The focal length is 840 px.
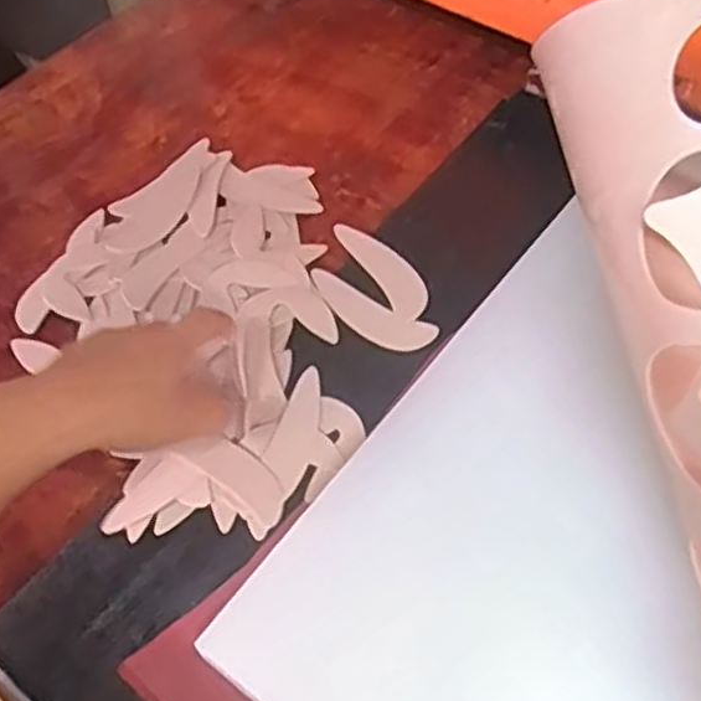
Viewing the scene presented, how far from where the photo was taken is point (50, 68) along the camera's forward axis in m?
0.794

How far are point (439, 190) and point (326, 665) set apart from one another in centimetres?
35.6

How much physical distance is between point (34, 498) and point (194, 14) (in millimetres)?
509

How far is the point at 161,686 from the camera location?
0.449 meters

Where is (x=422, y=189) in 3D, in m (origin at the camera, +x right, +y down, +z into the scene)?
(0.056, -0.125, 0.649)

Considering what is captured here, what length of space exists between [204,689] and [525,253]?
1.123ft

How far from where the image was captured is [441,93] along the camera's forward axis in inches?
28.28

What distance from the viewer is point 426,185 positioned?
65.0 centimetres

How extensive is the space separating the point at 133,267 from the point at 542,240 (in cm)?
29.5

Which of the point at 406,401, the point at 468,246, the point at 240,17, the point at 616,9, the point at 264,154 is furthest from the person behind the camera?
the point at 240,17

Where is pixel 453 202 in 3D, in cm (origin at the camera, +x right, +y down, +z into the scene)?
(7.7, -11.0, 62.6)

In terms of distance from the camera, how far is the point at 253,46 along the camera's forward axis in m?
0.793

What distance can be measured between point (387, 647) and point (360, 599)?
1.15 inches

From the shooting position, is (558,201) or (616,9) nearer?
(616,9)

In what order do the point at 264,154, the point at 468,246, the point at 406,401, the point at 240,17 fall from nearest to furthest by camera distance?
the point at 406,401 → the point at 468,246 → the point at 264,154 → the point at 240,17

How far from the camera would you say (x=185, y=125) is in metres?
0.731

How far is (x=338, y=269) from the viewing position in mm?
620

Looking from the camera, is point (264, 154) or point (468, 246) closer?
point (468, 246)

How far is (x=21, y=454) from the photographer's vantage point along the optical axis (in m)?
0.384

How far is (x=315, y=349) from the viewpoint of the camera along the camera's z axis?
22.63 inches

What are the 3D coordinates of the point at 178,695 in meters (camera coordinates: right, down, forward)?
(-0.092, 0.184, 0.448)

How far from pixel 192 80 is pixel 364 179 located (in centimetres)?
21.1

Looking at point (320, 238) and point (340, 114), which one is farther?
point (340, 114)
